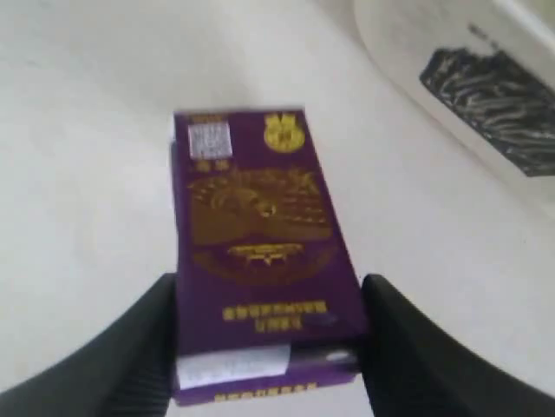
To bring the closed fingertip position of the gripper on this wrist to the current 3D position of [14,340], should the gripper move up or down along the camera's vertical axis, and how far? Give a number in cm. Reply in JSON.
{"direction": "down", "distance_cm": 3.6}

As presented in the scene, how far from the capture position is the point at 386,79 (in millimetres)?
188

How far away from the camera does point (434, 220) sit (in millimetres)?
182

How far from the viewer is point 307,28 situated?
192 millimetres

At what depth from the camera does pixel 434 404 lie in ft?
0.227

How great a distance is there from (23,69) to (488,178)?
0.216 metres

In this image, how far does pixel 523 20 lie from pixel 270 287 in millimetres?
83

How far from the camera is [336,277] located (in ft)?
0.339

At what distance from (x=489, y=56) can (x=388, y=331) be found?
0.078 meters

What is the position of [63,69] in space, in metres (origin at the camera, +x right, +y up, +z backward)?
(-0.099, 0.057, -0.202)

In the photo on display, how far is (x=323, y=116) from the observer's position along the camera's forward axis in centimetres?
18.9

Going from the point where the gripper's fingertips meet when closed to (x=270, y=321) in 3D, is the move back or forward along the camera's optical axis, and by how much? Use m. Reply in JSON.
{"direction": "back", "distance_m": 0.023}

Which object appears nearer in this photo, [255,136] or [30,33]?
[255,136]

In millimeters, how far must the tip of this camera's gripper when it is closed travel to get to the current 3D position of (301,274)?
21

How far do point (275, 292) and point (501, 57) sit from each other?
8.4 centimetres

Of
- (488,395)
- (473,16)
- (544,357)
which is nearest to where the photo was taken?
(488,395)

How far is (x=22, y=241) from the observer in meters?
0.199

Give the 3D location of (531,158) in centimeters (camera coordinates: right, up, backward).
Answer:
(8.4, 1.0, -14.1)

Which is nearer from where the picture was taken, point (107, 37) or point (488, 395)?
point (488, 395)

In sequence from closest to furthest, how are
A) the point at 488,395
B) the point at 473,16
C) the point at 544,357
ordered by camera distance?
the point at 488,395 → the point at 473,16 → the point at 544,357

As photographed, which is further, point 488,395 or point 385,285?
point 385,285

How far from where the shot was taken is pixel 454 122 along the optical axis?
6.41 inches

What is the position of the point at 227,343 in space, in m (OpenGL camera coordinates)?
(-0.010, -0.033, -0.094)

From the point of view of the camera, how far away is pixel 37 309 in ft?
0.641

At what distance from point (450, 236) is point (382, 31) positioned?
3.46 inches

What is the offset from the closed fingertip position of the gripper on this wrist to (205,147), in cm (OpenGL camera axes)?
(-1.9, 4.4, 0.0)

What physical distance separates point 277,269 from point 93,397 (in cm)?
5.1
